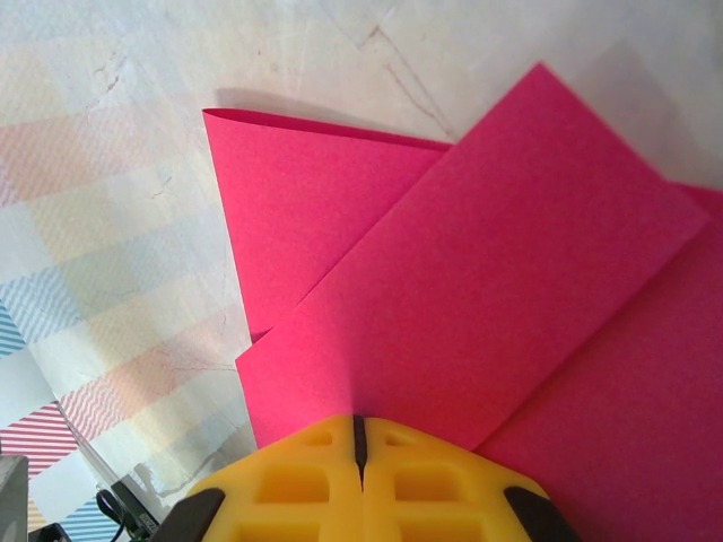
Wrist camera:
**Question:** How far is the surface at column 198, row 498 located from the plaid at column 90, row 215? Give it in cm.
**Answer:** Close to 13.2 cm.

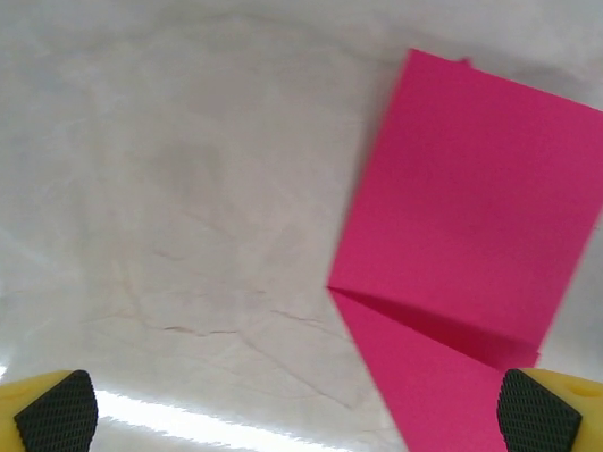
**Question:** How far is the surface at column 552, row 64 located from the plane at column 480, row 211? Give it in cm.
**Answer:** Close to 7.8 cm.

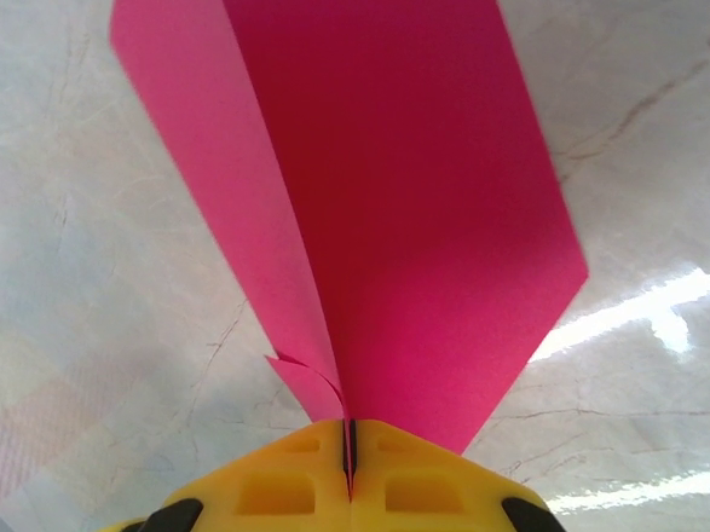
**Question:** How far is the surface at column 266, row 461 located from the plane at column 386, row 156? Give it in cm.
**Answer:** Close to 6.8 cm.

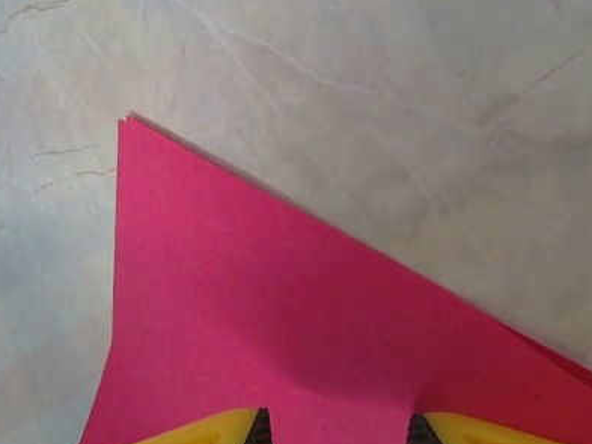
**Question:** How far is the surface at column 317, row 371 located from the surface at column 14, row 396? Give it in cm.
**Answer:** Close to 11.9 cm.

